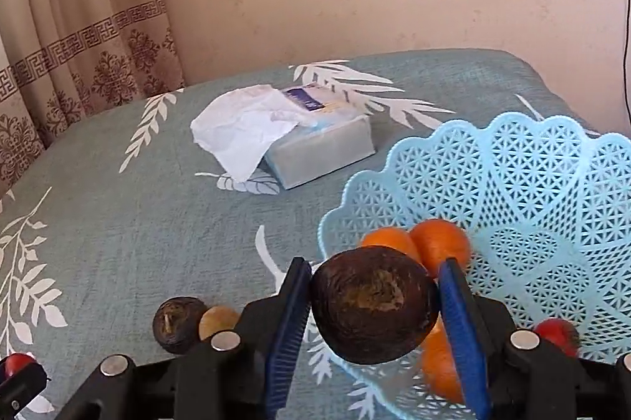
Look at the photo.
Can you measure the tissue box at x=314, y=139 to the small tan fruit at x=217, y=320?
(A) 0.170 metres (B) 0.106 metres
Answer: (A)
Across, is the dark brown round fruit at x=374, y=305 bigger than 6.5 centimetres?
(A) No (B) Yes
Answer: (A)
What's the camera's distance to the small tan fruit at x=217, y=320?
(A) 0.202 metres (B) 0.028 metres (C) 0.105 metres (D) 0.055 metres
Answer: (A)
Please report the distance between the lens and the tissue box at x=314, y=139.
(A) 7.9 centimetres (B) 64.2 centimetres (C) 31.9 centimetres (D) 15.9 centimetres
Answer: (C)
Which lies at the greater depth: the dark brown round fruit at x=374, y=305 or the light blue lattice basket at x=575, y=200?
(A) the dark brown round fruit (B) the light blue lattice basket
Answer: (B)
